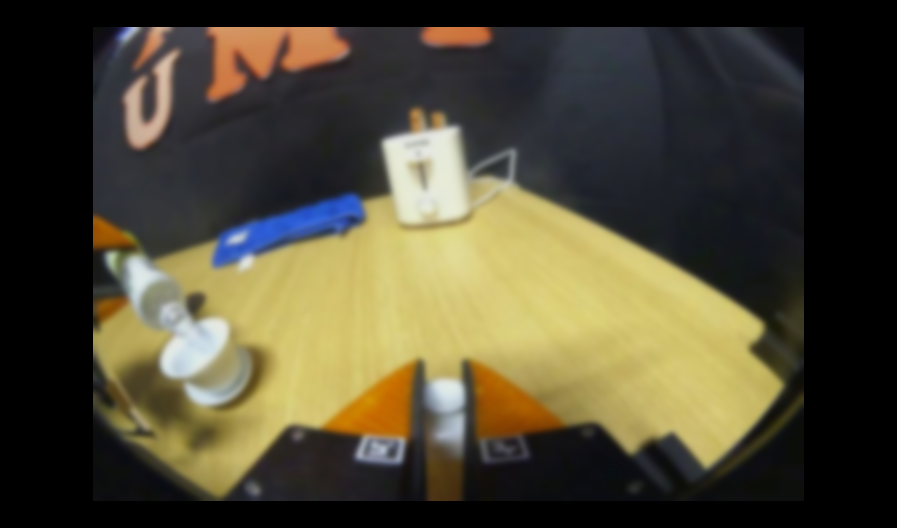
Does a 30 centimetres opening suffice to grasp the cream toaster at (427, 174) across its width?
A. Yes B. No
A
